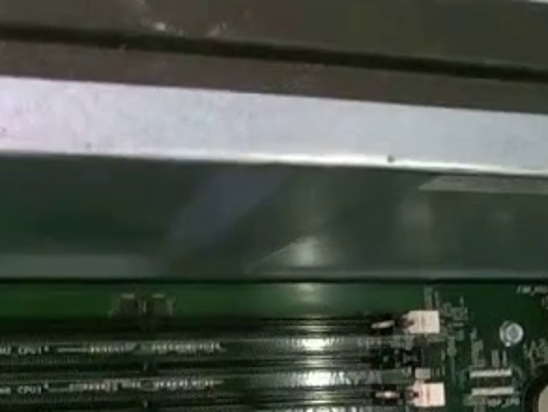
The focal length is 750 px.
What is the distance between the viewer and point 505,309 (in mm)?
244

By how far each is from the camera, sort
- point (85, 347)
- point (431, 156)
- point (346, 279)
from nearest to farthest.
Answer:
1. point (431, 156)
2. point (85, 347)
3. point (346, 279)

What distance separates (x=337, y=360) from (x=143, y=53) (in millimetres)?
168

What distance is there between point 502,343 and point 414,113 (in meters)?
0.19

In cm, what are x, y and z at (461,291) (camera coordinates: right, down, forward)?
(6.0, 2.8, 24.1)

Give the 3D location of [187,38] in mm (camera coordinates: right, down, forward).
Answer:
(-8, -15, 66)

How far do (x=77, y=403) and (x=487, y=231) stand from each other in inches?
4.51

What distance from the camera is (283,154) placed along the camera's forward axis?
6.8cm

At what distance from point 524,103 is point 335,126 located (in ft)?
0.07

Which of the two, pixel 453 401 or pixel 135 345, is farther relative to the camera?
pixel 453 401

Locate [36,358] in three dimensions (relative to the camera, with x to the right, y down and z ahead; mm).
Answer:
(-64, 41, 194)

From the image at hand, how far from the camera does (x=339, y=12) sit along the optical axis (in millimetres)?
71

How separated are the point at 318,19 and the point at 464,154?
0.02 metres

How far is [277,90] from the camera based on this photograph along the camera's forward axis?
6.9cm

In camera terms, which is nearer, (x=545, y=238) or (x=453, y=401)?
(x=545, y=238)

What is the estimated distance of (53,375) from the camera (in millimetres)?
195

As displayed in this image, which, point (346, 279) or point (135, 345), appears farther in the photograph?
point (346, 279)

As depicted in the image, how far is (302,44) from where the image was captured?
69 millimetres

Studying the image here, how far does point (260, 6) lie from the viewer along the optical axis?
0.225ft

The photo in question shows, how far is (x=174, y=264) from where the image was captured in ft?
0.61

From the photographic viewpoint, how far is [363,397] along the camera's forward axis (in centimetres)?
21.9

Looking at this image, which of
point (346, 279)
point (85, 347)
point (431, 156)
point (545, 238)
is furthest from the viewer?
point (346, 279)
